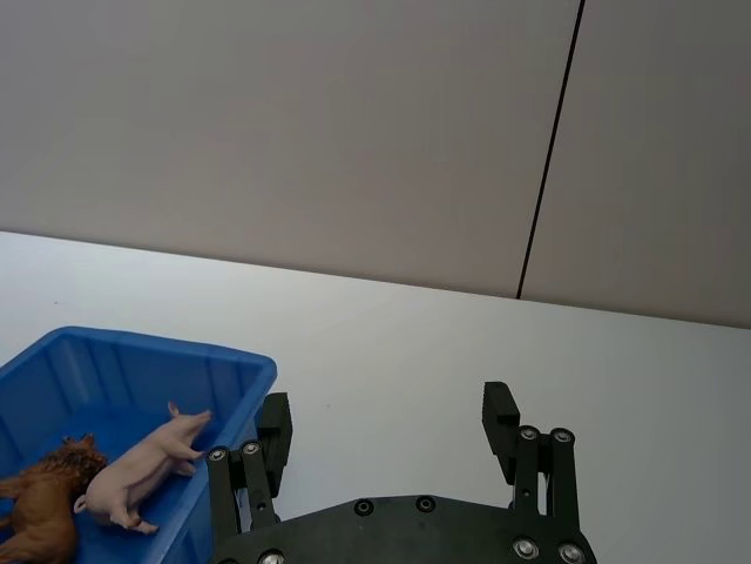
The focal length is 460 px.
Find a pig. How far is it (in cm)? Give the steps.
Position in the image: (113, 496)
Endpoints: (111, 523), (183, 414)
Size in the image = √((183 - 111)² + (523 - 414)²) = 131 px
True size ≈ 8.0 cm
Distance = focal length · true size / size in the image = 460 · 8.0 / 131 = 28.1 cm
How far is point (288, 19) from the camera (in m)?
0.448
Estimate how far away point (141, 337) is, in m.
0.340
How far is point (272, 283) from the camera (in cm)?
54.2
